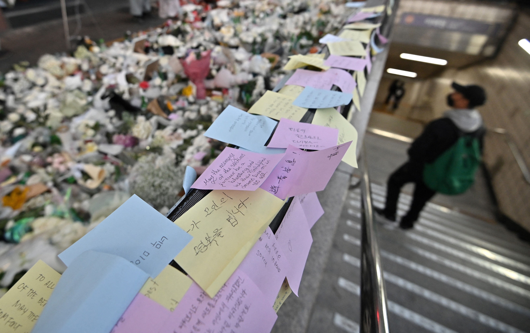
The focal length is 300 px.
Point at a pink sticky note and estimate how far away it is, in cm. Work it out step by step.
Pixel: (295, 242)
Opposite edges: (294, 199), (296, 295)
Apparent span = sqrt((296 - 294)^2 + (295 - 199)^2) = 96 px
Actual span: about 10.1 cm
Depth = focal length * actual span / apparent span = 300 * 10.1 / 96 = 31.6 cm
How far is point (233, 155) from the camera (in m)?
0.329
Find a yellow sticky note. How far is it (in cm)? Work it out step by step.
Pixel: (223, 233)
Opposite edges: (189, 275), (259, 188)
Apparent span = sqrt((259 - 189)^2 + (275 - 188)^2) = 112 px
Actual span: about 10.3 cm
Depth = focal length * actual span / apparent span = 300 * 10.3 / 112 = 27.6 cm
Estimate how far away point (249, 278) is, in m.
0.263
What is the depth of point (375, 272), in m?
0.430
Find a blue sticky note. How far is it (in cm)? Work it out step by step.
Pixel: (134, 237)
Opposite edges: (59, 255), (191, 236)
Apparent span = sqrt((191 - 59)^2 + (255 - 236)^2) = 133 px
Actual span: about 11.6 cm
Depth = focal length * actual span / apparent span = 300 * 11.6 / 133 = 26.2 cm
